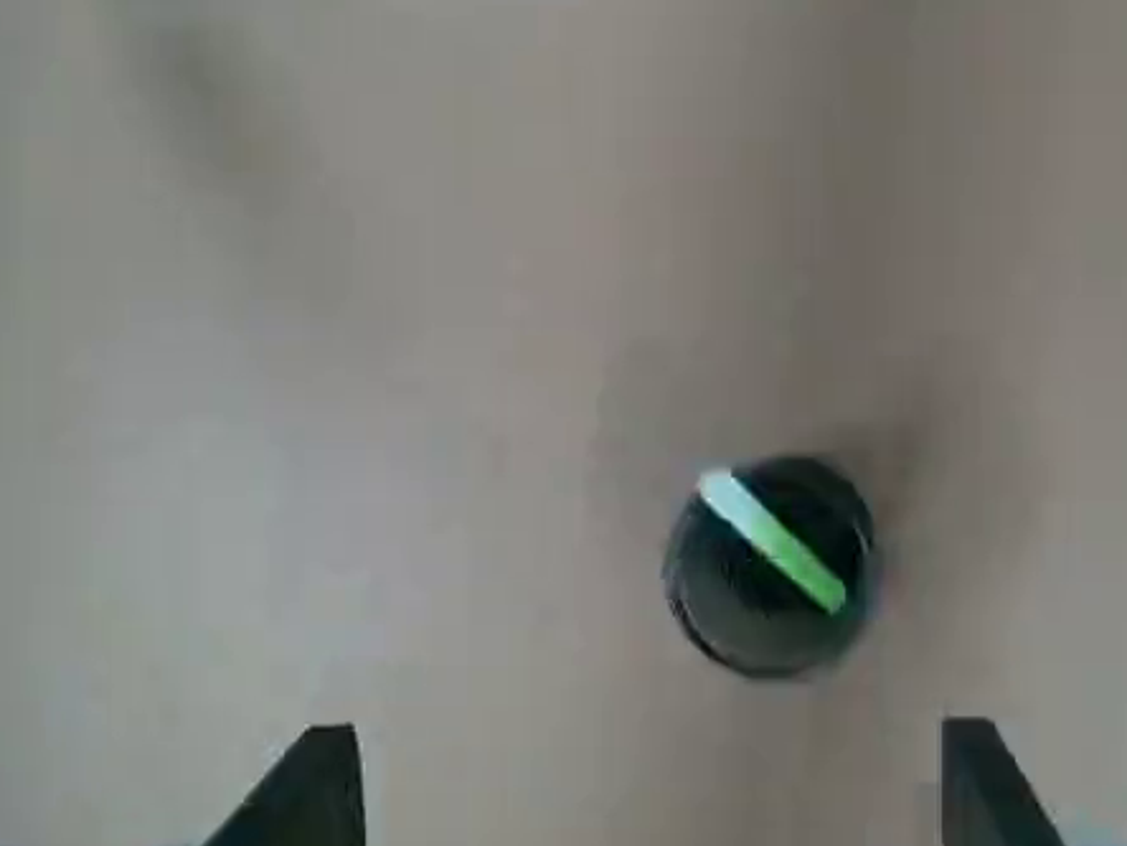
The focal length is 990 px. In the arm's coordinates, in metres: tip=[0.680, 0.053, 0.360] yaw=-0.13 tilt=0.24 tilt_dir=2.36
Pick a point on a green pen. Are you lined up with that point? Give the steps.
Green pen: at (775, 539)
Spot straight below the gripper: (825, 511)
Offset right in the picture ≈ -0.018 m
Offset up in the picture ≈ -0.007 m
Picture right, in the arm's axes = (cos(yaw), sin(yaw)) = (cos(-0.13), sin(-0.13)) = (0.992, -0.130)
Picture up, in the arm's axes = (-sin(yaw), cos(yaw)) = (0.130, 0.992)
Move = offset right · picture right + offset up · picture up = -0.018 · (0.992, -0.130) + (-0.007) · (0.130, 0.992) = (-0.019, -0.005) m
Target = tip + move = (0.680, 0.053) + (-0.019, -0.005) = (0.661, 0.048) m
Distance to move = √((-0.019)² + (-0.005)²) = 0.01965 m
Lined up (within 0.02 m)? 0.01965 < 0.02, so yes
